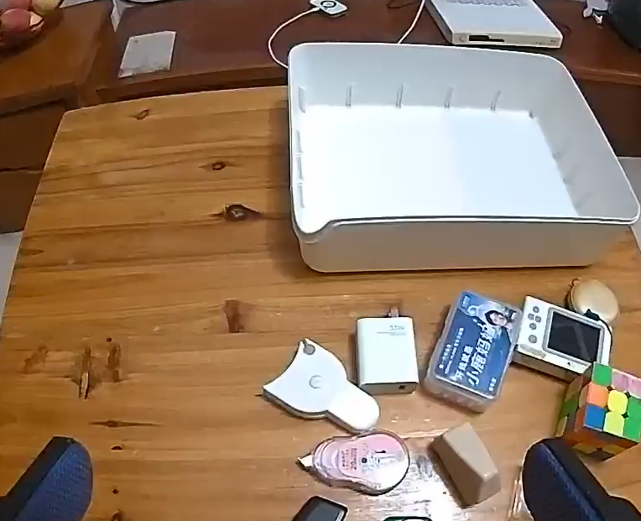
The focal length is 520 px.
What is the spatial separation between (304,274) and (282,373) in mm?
93

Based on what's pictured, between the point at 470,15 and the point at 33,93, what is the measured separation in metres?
1.02

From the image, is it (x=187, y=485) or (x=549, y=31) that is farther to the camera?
(x=549, y=31)

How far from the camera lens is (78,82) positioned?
0.91m

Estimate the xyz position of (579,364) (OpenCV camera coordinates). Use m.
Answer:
(0.211, 0.081, 0.376)

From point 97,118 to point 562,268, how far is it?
0.54 m

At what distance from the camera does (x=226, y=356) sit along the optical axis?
405 mm

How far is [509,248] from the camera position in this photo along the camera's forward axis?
419 mm

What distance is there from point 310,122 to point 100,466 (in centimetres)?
40.4

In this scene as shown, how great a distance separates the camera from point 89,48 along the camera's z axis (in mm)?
969

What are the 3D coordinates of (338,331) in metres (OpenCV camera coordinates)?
(0.015, 0.058, 0.418)

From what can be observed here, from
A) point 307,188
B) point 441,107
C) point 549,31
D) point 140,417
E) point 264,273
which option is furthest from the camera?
point 549,31

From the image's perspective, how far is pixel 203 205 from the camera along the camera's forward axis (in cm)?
49.1

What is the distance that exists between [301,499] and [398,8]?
1231 mm

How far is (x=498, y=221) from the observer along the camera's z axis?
0.38 meters

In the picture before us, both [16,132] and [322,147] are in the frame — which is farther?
[16,132]

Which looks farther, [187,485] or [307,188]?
[307,188]

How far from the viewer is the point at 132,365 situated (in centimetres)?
39.8

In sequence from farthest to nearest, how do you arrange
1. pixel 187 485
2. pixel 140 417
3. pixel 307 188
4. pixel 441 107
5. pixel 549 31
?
pixel 549 31
pixel 441 107
pixel 307 188
pixel 140 417
pixel 187 485

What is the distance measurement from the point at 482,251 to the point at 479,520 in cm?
21.7

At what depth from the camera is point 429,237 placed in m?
0.40

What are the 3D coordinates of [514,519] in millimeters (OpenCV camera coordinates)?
(148, 191, 332)

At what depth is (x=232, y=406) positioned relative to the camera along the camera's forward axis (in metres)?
0.38
